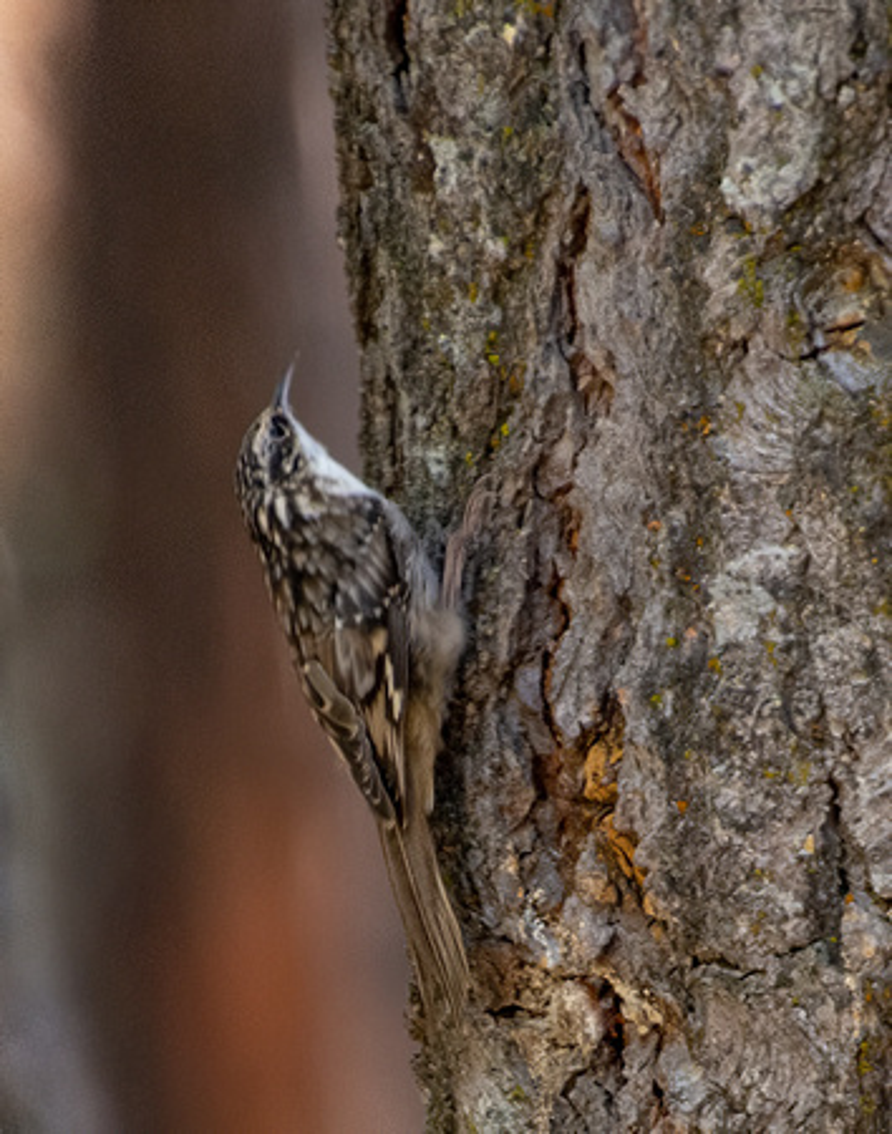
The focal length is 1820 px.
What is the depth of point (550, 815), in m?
0.308
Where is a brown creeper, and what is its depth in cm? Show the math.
Position in the image: (364, 658)
Edge pixels: (283, 381), (459, 1011)
Size in pixels = sqrt((459 - 283)**2 + (1011 - 381)**2) = 654 px
True size ~ 12.5 cm
Depth = focal length * true size / size in pixels = 1820 * 12.5 / 654 = 34.8 cm
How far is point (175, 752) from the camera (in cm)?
38.6
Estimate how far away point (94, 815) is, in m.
0.388
